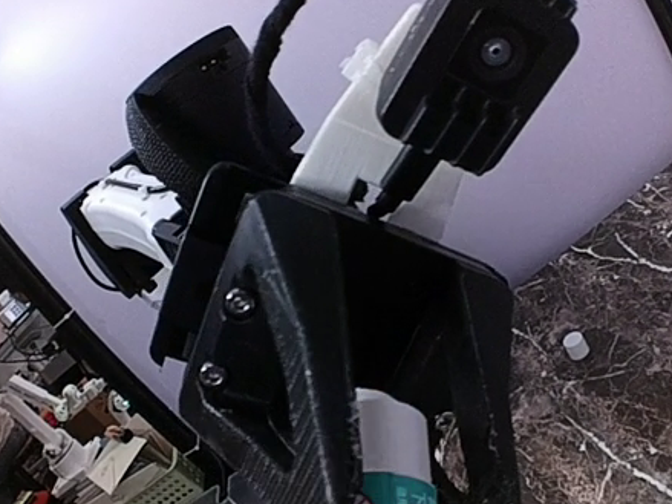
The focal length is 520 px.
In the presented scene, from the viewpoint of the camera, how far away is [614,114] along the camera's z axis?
72.2 centimetres

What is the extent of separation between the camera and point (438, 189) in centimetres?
15.1

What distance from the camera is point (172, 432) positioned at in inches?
29.94

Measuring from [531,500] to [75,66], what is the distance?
738 millimetres

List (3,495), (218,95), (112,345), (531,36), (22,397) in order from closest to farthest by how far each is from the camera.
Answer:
(531,36) → (218,95) → (112,345) → (22,397) → (3,495)

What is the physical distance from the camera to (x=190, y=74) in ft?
0.630

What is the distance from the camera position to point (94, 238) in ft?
1.451

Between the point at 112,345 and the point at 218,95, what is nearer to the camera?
the point at 218,95

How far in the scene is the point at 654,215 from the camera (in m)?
0.626

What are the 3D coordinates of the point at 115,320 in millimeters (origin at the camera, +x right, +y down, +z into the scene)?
(-323, 97, 718)

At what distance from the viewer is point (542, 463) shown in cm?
44.2

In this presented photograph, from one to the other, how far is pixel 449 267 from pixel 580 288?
547 millimetres

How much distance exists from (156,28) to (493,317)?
645mm

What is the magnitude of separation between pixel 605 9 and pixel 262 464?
2.743ft

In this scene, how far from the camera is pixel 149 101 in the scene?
196 millimetres

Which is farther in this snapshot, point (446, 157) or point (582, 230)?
point (582, 230)

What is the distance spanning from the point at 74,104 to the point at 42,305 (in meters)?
0.284

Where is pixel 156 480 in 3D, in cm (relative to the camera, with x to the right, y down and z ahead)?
(-29.2, 36.0, 75.3)

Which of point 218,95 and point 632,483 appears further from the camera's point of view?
point 632,483

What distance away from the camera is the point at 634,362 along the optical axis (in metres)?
0.462

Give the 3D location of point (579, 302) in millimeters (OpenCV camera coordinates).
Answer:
(300, 61, 598)

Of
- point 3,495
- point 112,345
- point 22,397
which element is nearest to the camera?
point 112,345

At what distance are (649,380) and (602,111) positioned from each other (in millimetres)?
462
